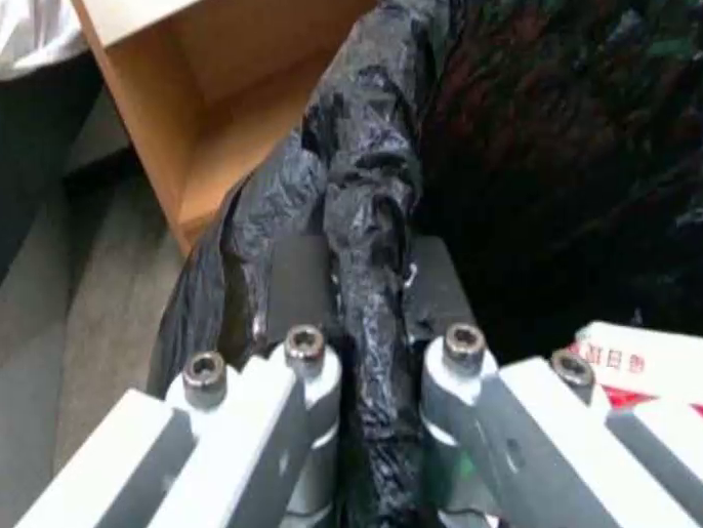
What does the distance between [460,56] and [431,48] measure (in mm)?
24

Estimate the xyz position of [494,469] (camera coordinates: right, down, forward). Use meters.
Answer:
(0.023, 0.025, 0.087)

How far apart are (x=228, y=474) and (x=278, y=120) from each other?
2.519ft

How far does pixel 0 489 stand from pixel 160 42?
1.732ft

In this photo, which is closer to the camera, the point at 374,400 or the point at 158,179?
the point at 374,400

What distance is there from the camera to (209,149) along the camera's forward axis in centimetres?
80.7

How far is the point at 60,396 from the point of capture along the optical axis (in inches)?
24.90

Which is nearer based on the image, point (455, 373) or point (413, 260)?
point (455, 373)

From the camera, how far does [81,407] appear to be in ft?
2.02

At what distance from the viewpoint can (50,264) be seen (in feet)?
2.39

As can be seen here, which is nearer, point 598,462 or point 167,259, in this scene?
point 598,462

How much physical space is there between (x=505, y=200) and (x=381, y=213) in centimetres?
11.8

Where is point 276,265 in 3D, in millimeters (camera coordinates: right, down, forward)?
(-17, 0, 110)

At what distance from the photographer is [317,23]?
2.953 ft

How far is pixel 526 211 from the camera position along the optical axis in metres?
0.22

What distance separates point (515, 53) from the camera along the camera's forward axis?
0.17 metres

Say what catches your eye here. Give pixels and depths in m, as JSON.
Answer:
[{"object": "packet", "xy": [696, 388], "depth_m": 0.213}]

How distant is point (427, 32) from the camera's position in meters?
0.14
